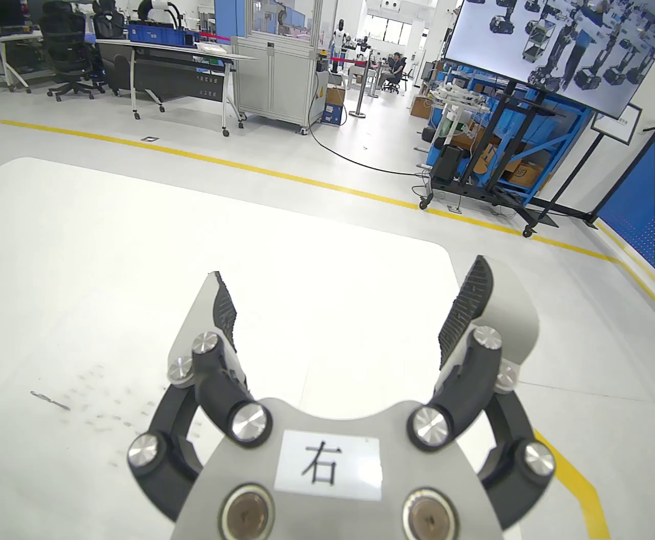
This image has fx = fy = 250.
What is the true 3D distance from the surface at (411, 221) to the surface at (213, 25) in meters? Use a full sentence. The distance separating the surface at (411, 221) and the surface at (213, 25) is roughly 7.20 metres.
I need to know which is nearer the camera, the surface at (68, 315) or the surface at (411, 221). Use a full sentence. Looking at the surface at (68, 315) and the surface at (411, 221), what sits nearer the lens is the surface at (68, 315).
Any idea how far the surface at (244, 188) is from the surface at (407, 228) in meters? Use a full sentence. A string stretched from the surface at (244, 188) to the surface at (407, 228) would measure 1.34 metres.
